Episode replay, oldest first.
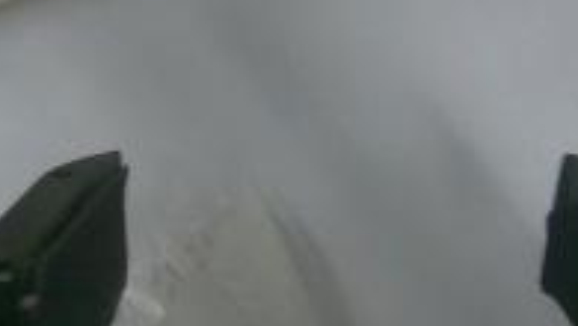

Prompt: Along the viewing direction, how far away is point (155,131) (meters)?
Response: It's roughly 0.156 m from the lens.

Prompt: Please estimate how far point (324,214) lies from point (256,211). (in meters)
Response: 0.017 m

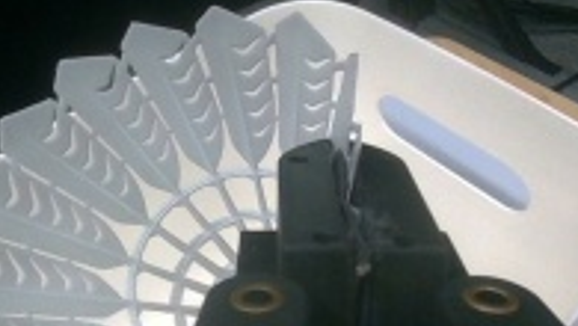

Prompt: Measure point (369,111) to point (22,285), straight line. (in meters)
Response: Roughly 0.199 m in a straight line.

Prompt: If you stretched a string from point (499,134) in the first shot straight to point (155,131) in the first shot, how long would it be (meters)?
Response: They're about 0.089 m apart.

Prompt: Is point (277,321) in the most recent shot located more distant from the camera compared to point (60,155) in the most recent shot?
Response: no

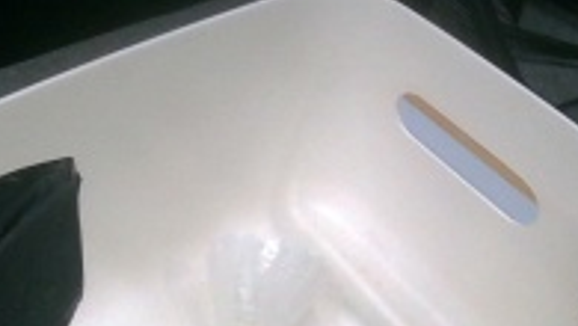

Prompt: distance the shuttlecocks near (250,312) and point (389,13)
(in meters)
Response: roughly 0.168 m

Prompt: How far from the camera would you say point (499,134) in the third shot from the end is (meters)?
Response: Roughly 0.172 m.

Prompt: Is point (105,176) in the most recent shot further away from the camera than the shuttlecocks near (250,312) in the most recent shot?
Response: no

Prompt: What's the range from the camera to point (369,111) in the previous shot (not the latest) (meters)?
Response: The camera is 0.318 m from point (369,111) in the previous shot (not the latest).

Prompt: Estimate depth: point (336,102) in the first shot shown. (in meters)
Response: Depth: 0.167 m.

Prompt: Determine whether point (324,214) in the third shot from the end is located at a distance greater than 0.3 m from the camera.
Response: no

